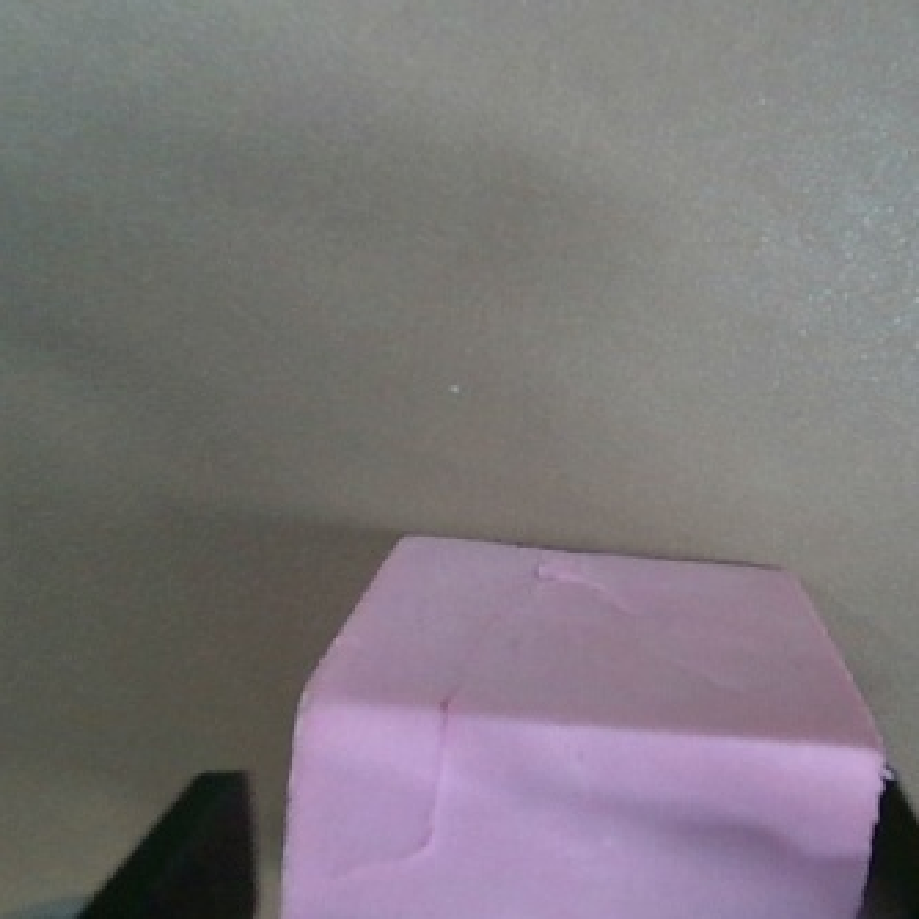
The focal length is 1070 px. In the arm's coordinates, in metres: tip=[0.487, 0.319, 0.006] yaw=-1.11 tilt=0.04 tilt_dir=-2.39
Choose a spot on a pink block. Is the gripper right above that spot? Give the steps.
Pink block: at (576, 824)
Where the gripper would land: (547, 788)
Error right in the picture ≈ 0.007 m
Error up in the picture ≈ 0.025 m, after correcting for the viewing angle (in raw pixels, the point is below the landing spot)
Picture right, in the arm's axes = (cos(yaw), sin(yaw)) = (cos(-1.11), sin(-1.11)) = (0.445, -0.896)
Picture up, in the arm's axes = (-sin(yaw), cos(yaw)) = (0.896, 0.445)
Move = error right × picture right + error up × picture up = 0.007 × (0.445, -0.896) + 0.025 × (0.896, 0.445) = (0.026, 0.005) m
New position = tip + move = (0.487, 0.319) + (0.026, 0.005) = (0.513, 0.324) m
Length of the move = √(0.026² + 0.005²) = 0.026 m
Lined up (within 0.02 m)? 0.026 ≥ 0.02, so no
